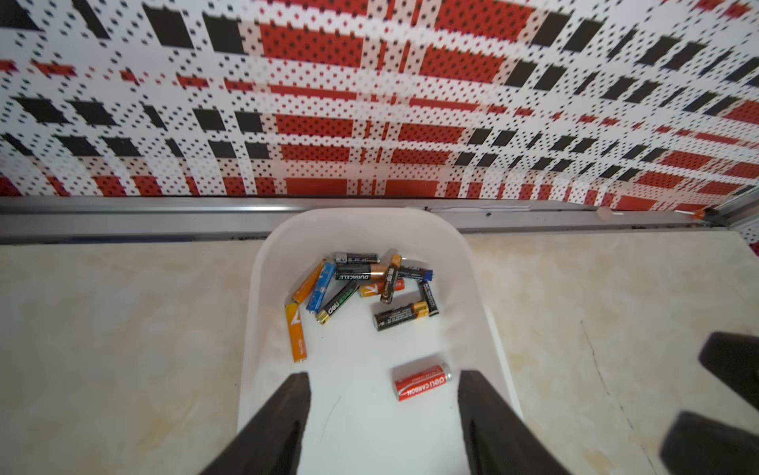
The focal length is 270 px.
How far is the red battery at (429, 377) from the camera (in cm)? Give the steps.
Real size ≈ 4.9 cm
Edge pixels: (395, 392), (449, 370)
Size in pixels = √((449 − 395)² + (392 − 370)²) = 58 px
Distance from the camera = focal length × real size / size in pixels = 270 × 4.9 / 58 = 22.8 cm
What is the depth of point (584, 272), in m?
0.319
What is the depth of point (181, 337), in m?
0.206
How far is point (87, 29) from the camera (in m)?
0.158
